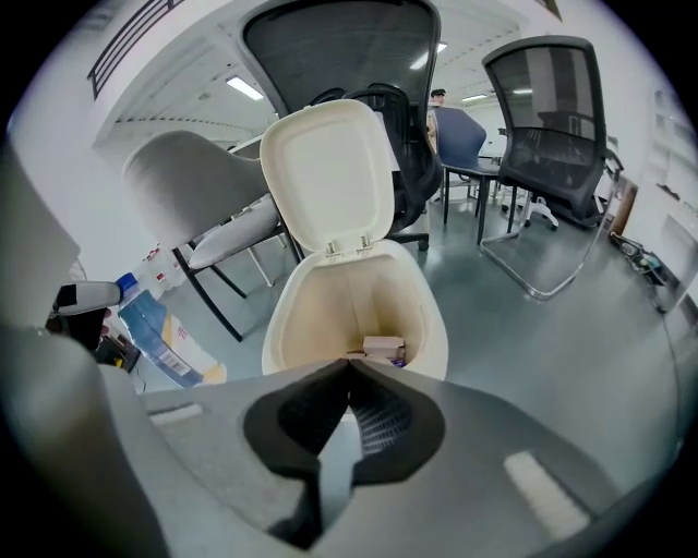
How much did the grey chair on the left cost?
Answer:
The photo can't show how much the chair cost.
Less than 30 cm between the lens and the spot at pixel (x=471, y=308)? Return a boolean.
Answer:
false
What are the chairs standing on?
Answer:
The smooth grey-green floor
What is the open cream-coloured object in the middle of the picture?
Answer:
A bin with a lid
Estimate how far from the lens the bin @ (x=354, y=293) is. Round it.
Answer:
~36 cm
